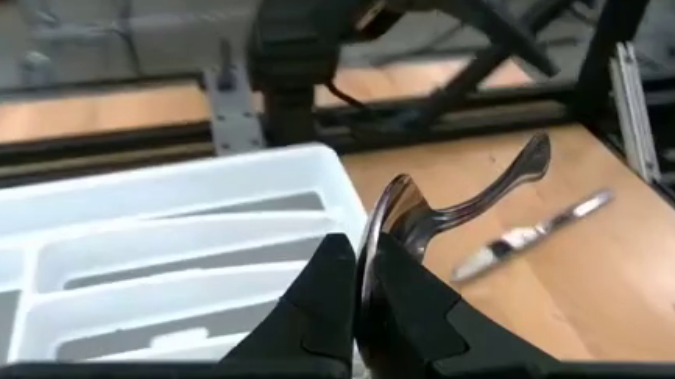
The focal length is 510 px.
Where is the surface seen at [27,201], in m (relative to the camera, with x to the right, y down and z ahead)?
(-0.269, 0.011, 0.424)

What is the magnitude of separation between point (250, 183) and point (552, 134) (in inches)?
14.14

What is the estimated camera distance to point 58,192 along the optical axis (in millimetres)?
429

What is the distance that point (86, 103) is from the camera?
59.4cm

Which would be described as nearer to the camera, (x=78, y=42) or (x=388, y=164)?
(x=388, y=164)

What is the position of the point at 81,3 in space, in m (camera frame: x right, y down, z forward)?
(-1.217, -0.882, 2.301)

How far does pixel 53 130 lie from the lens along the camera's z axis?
0.554 meters

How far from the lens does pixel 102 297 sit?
364mm

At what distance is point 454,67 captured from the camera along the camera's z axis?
695 millimetres

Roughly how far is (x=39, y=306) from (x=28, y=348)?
3.0 cm

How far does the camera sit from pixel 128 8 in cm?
235.2

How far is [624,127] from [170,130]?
49.9cm

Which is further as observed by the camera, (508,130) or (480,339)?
(508,130)

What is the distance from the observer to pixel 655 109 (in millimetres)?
657

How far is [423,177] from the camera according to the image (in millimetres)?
531

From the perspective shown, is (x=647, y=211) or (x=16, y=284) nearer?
(x=16, y=284)

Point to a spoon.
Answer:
(470,209)

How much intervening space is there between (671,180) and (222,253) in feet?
1.633
